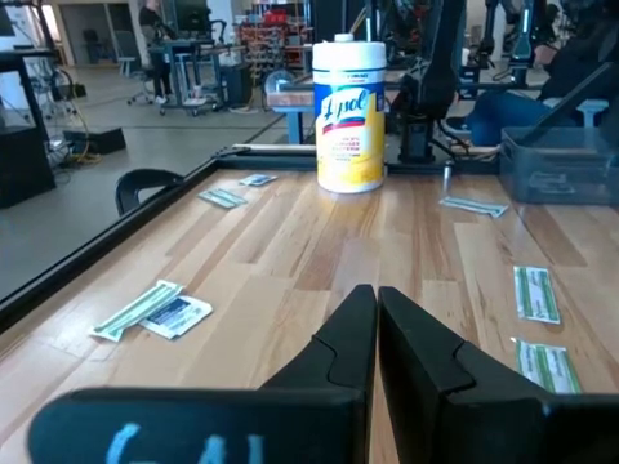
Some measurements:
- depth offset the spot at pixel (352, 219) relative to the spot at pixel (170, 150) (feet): -9.7
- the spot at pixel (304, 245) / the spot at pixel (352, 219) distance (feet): 0.3
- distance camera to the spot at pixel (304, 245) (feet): 1.6
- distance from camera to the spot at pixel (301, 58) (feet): 15.6
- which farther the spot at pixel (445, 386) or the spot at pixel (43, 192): spot at pixel (43, 192)
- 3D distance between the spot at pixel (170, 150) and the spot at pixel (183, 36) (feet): 6.1
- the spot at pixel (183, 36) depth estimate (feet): 15.3
